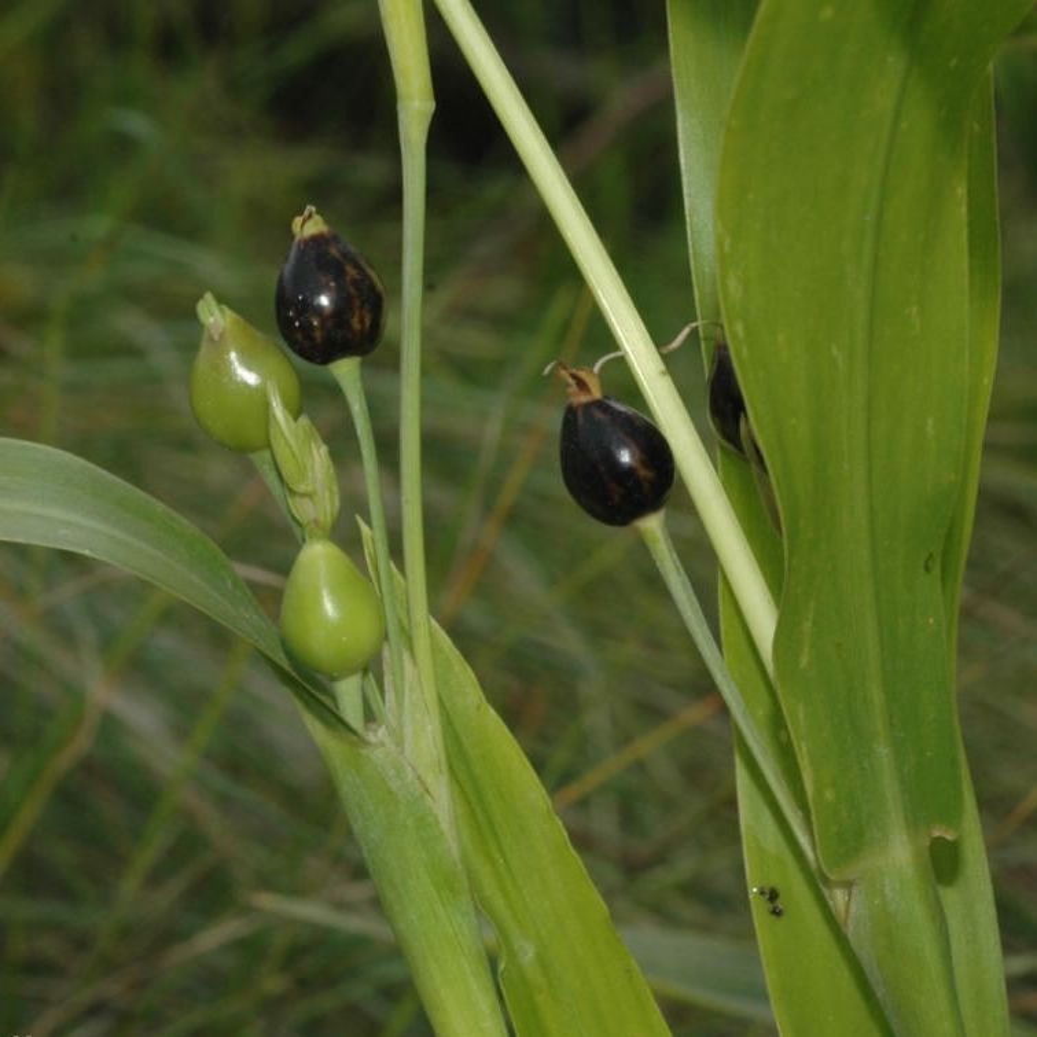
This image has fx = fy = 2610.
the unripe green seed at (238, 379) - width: 8 mm
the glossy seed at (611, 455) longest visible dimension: 12 mm
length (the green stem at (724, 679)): 29 mm
